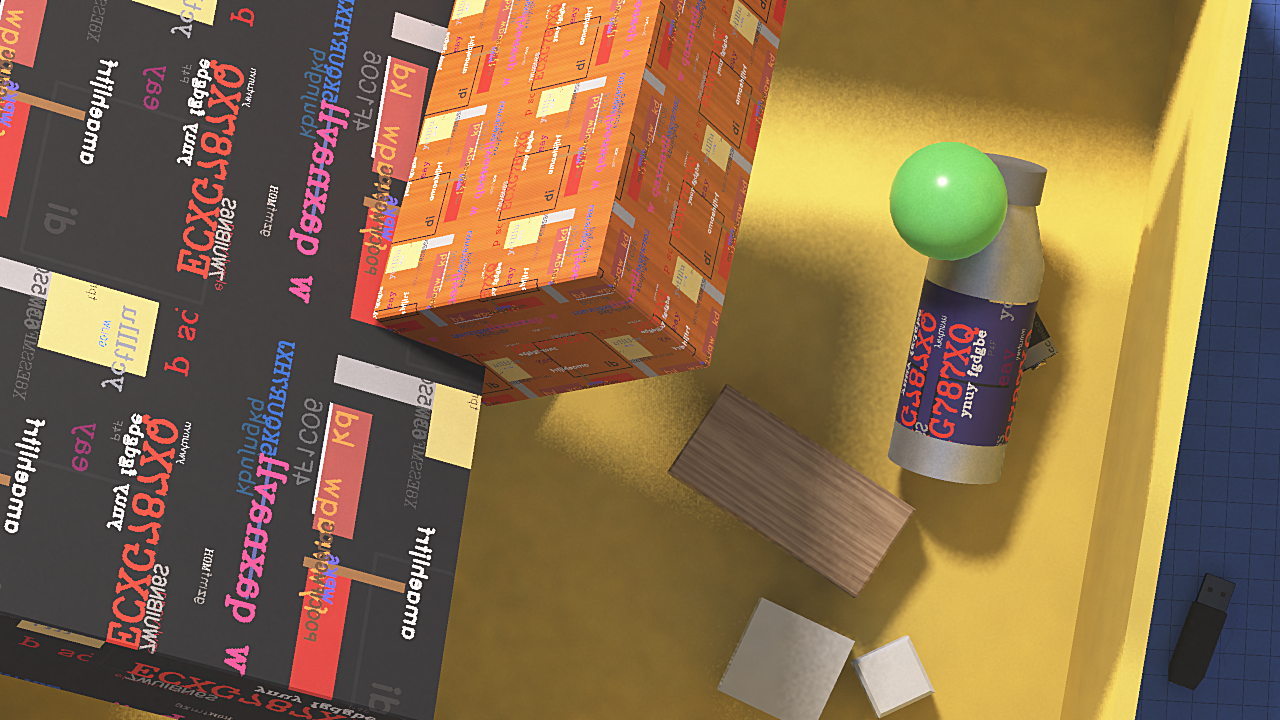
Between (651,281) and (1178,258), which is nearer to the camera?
(651,281)

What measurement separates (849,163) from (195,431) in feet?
1.140

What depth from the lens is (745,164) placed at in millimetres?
1358

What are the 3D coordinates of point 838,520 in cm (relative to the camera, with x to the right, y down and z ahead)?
(7.5, 6.1, 150.8)

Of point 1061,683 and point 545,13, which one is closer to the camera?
point 545,13

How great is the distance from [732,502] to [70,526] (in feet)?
1.053

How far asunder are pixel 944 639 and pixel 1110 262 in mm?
160

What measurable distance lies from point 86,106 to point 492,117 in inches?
5.39

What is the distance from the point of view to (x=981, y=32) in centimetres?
154.9

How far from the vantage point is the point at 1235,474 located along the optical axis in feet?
5.062

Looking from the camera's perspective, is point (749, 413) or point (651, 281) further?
point (749, 413)

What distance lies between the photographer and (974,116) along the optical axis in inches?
60.91

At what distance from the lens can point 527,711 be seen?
153.4 centimetres

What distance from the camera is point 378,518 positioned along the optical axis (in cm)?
131.7

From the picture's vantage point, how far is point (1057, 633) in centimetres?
153.5

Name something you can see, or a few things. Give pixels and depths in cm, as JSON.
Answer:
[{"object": "block", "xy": [791, 491], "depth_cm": 150.9}, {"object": "bottle", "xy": [973, 345], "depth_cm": 148.5}]

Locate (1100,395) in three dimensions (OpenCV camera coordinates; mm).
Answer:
(178, 14, 1541)

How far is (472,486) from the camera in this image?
1540mm
